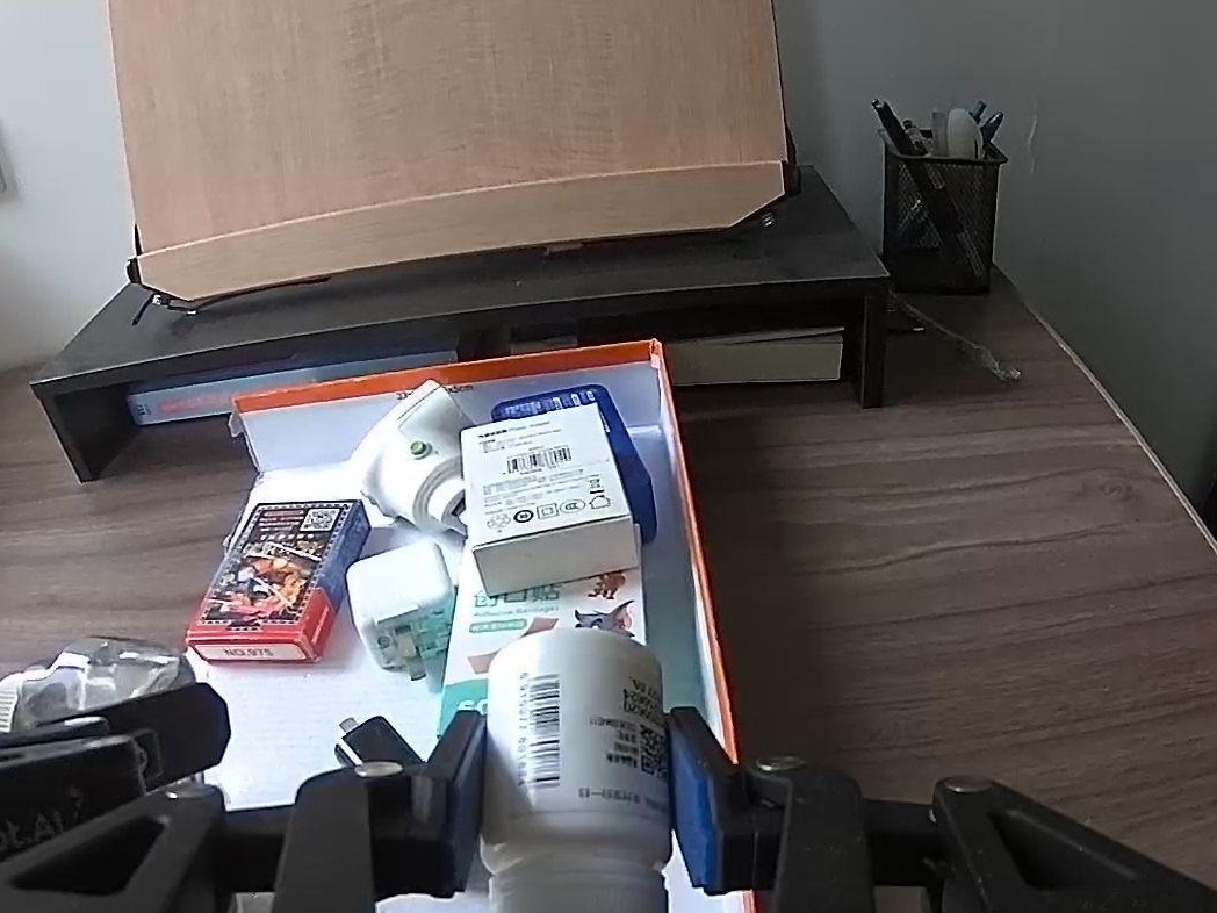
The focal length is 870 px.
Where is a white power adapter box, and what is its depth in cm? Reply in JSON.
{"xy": [548, 512], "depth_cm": 30.9}
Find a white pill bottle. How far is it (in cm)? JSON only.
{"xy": [574, 812], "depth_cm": 11.7}
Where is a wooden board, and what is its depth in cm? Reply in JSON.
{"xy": [490, 20], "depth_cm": 40.9}
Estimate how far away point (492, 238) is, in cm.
44.7
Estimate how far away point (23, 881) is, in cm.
6.5
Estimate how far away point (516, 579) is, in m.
0.312
